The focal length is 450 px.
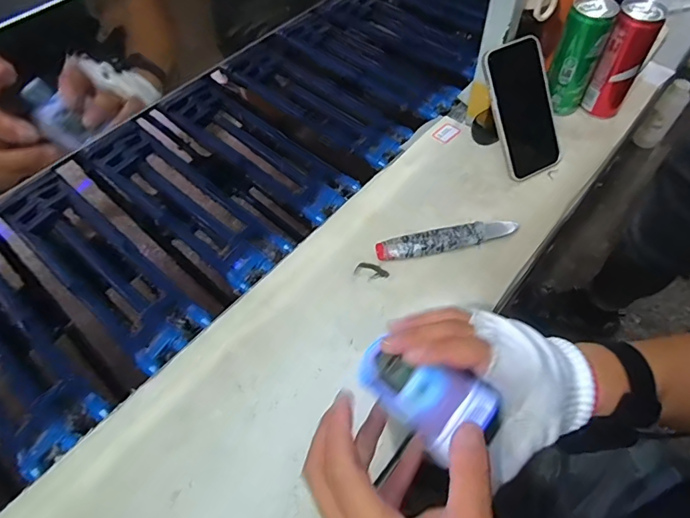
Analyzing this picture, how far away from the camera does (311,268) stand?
50.7cm

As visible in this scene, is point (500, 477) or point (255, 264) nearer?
point (500, 477)

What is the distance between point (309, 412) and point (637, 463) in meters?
0.36

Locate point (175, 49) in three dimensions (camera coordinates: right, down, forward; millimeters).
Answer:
(-314, -391, 848)

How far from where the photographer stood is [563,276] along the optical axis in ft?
4.05

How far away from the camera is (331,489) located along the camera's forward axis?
0.26 metres

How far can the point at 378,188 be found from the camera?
22.32 inches

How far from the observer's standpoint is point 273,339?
469 mm

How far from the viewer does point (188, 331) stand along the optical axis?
1.827 feet

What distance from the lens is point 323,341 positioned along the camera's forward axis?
18.40 inches

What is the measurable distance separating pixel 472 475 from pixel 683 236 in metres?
0.68

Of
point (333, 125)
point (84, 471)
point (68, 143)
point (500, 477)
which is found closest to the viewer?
point (500, 477)

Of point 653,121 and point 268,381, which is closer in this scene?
point 268,381

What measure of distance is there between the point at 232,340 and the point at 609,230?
129.3cm

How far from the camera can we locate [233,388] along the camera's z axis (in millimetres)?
445

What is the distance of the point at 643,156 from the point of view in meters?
1.44

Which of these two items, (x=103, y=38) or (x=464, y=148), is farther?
(x=103, y=38)

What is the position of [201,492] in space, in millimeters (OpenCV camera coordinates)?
(-123, 202, 404)

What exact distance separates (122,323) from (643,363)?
0.57 meters

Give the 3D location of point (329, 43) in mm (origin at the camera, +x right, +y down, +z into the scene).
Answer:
(-29, -408, 835)

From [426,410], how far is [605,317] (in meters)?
0.98

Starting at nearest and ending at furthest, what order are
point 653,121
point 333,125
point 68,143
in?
point 68,143, point 333,125, point 653,121

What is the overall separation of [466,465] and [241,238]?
1.466ft
